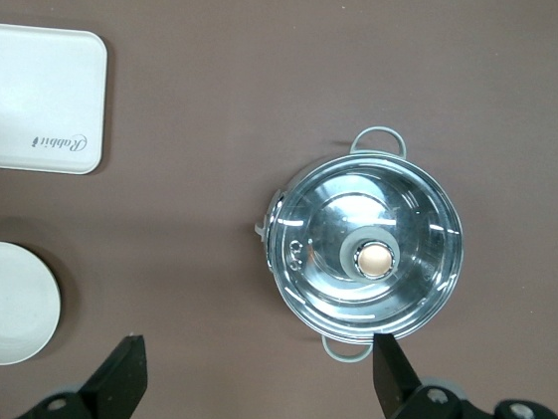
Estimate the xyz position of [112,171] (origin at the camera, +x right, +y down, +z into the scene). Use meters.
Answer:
(-0.264, -0.060, 0.613)

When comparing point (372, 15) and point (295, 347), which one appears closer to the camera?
point (372, 15)

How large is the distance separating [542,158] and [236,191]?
1.586 ft

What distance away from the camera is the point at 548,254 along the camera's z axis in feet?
1.97

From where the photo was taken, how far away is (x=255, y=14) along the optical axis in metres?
0.58

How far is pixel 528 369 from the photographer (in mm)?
618

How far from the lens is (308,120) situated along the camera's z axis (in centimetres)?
59.7

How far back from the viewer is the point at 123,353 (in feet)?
0.44

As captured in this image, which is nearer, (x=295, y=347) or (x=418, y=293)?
(x=418, y=293)

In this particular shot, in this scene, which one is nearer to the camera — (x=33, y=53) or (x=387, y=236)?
(x=387, y=236)

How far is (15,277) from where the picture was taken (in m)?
0.63

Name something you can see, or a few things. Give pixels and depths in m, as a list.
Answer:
- plate [4, 302]: 0.631 m
- tray [24, 100]: 0.604 m

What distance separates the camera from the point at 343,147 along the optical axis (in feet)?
1.97

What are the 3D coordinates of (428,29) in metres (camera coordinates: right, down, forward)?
(0.230, -0.277, 0.579)

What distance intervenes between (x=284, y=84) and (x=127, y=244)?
1.171 feet

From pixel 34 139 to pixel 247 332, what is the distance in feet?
1.50

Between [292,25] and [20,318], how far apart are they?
2.108ft

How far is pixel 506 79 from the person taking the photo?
58.1 cm
